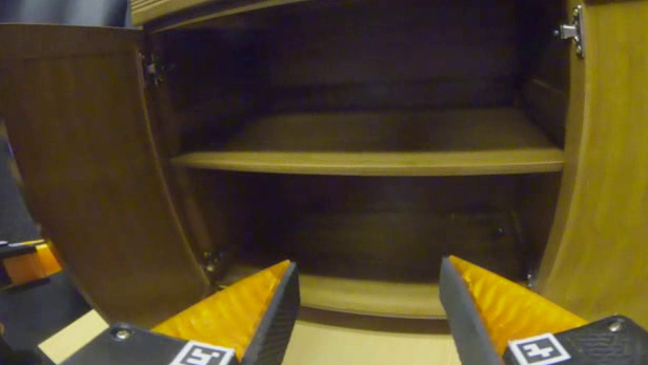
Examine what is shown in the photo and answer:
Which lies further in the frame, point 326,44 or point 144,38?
point 326,44

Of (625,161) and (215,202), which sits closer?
(625,161)

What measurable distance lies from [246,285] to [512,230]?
0.687 m

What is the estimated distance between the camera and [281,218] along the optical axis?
856 millimetres

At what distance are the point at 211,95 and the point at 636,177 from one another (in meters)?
0.614

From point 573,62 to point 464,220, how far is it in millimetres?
547

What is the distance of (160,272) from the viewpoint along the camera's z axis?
1.533 feet

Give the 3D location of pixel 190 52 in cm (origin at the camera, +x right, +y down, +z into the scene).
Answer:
(-22.8, -23.3, 49.2)

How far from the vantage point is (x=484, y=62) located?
1.871ft

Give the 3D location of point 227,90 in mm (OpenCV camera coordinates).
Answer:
(-189, -192, 608)

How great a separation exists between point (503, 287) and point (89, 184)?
42.8 cm

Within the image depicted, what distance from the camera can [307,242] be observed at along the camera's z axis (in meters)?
0.750

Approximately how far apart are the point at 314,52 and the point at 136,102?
15.60 inches

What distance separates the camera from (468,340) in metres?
0.098

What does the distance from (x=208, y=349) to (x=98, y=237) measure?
1.264 feet

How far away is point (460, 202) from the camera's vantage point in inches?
30.21

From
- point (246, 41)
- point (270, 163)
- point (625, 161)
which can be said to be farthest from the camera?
point (246, 41)

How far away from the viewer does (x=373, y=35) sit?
608 mm

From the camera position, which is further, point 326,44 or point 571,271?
point 326,44

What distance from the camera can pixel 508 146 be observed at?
38.4 centimetres

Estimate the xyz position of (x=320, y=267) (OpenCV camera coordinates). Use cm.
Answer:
(-1.0, 19.6, 66.3)

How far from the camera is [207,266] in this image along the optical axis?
578mm

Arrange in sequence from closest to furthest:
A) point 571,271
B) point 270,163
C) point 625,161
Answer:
point 625,161, point 571,271, point 270,163
